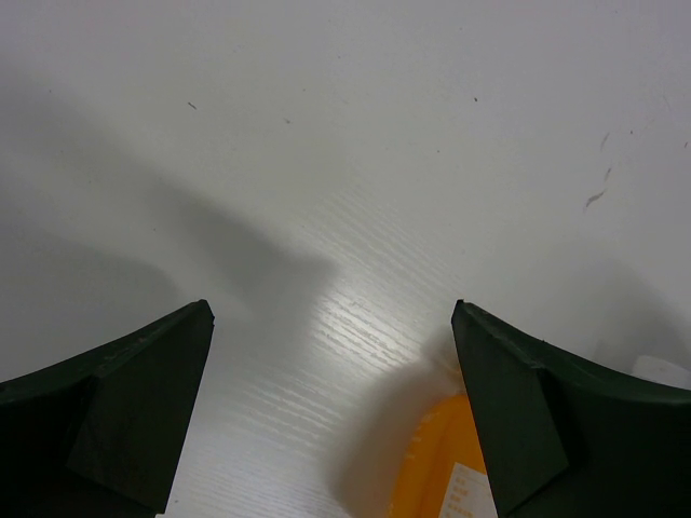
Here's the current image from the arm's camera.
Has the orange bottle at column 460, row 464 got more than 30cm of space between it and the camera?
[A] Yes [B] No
[B]
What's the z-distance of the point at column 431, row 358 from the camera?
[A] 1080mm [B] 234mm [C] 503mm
[B]
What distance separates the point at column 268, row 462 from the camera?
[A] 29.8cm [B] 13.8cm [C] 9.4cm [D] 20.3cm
[D]
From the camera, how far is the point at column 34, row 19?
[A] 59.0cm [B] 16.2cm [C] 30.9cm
[B]
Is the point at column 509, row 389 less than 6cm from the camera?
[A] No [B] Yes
[A]
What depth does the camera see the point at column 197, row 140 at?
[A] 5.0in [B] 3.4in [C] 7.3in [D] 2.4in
[C]
